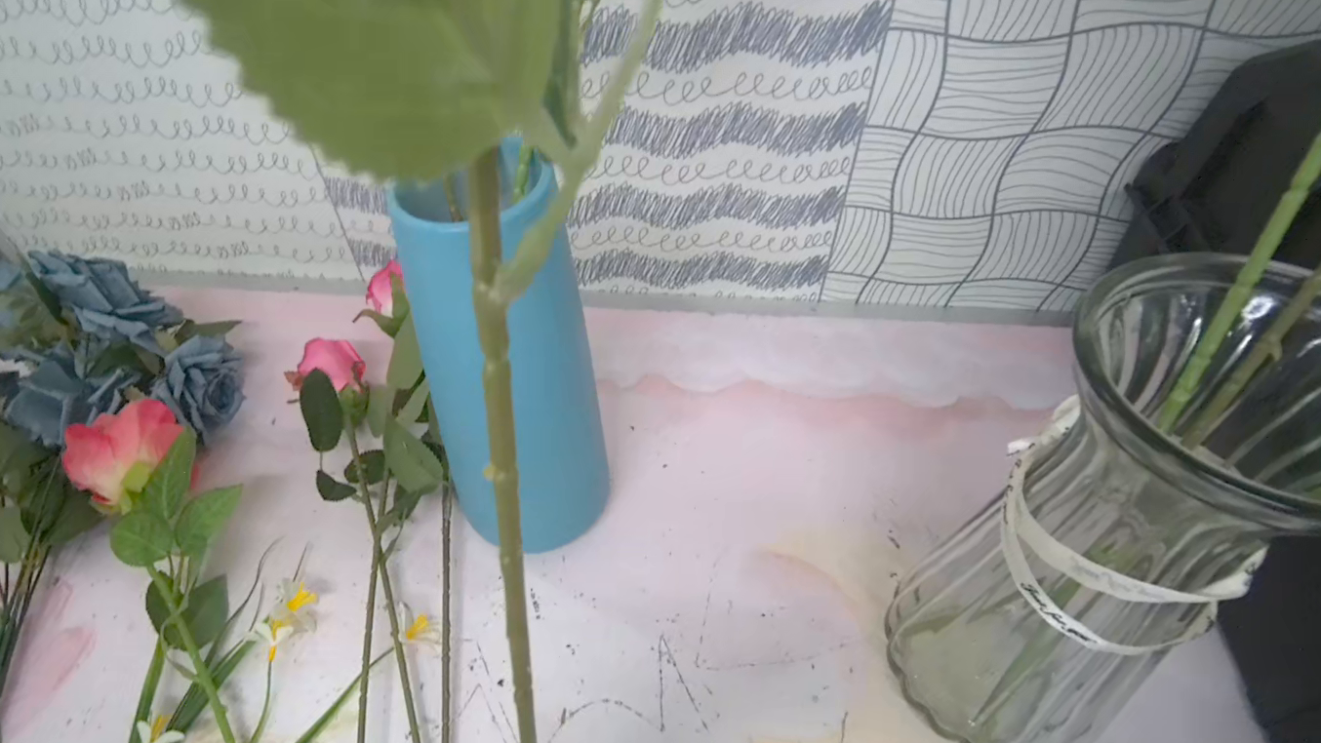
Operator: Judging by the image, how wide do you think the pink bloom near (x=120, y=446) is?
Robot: around 5.0 cm
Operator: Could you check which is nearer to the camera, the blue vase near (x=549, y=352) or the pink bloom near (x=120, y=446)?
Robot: the blue vase
